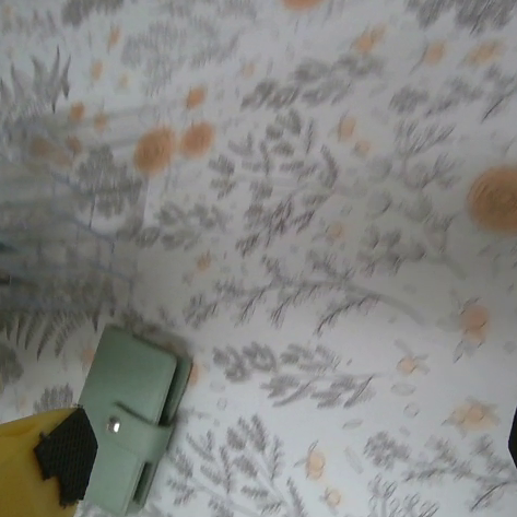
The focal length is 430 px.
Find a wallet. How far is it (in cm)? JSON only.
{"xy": [136, 383], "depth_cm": 27.3}
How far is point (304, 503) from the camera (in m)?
0.234
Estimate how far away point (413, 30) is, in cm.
26.9
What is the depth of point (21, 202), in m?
0.399
